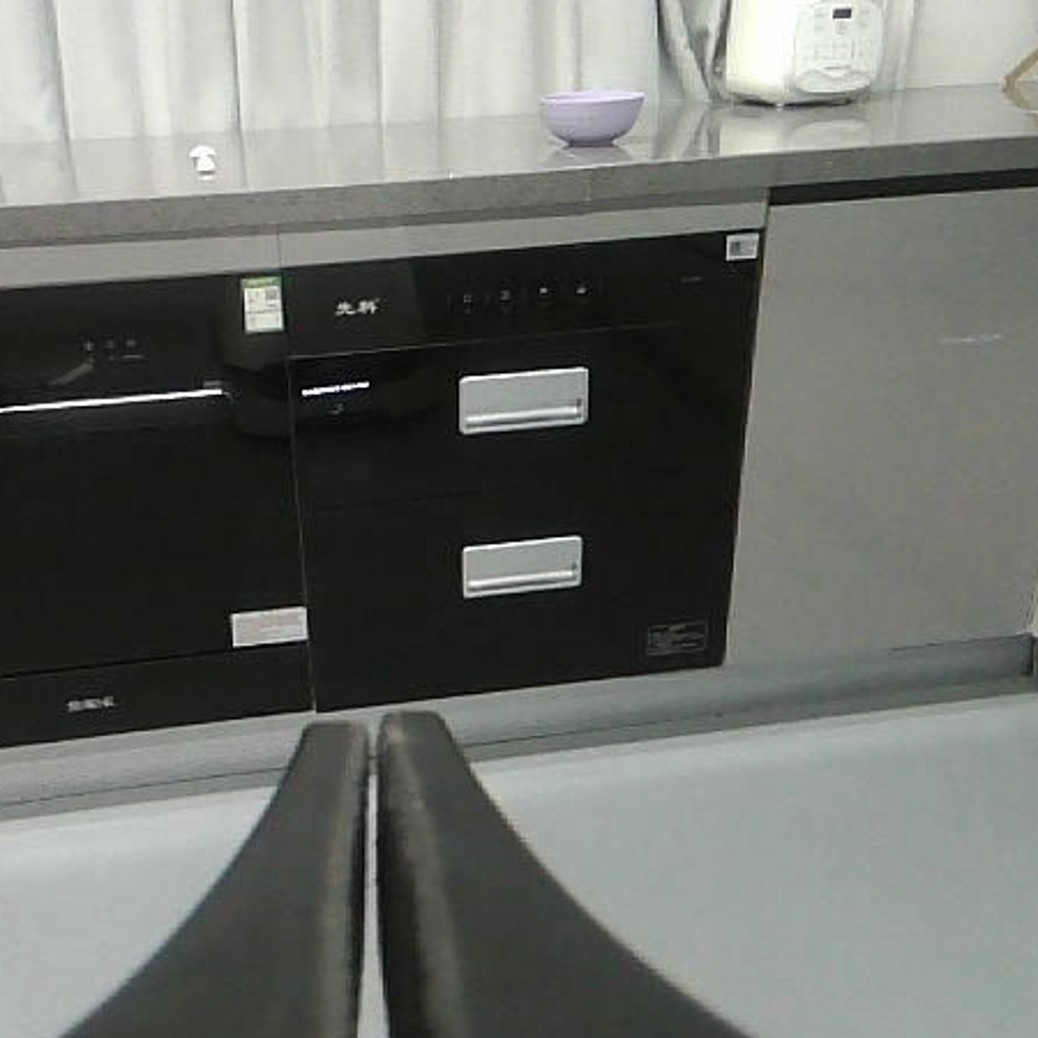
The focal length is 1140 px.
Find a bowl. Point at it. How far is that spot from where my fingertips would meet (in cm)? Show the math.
Where the fingertips would meet: at (367, 791), depth ≈ 12.0 cm
Bowl: at (591, 116), depth ≈ 142.4 cm
Forward = object depth − fingertip depth = 142.4 − 12.0 = 130.4 cm
Right of the fingertips ≈ 28.0 cm
Down from the fingertips ≈ -51.2 cm
Straight-line distance = √(forward² + right² + down²) = √(130.4² + 28.0² + (-51.2)²) = 142.9 cm
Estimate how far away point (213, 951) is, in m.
0.076
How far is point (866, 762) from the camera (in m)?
1.597
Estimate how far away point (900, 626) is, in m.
1.661
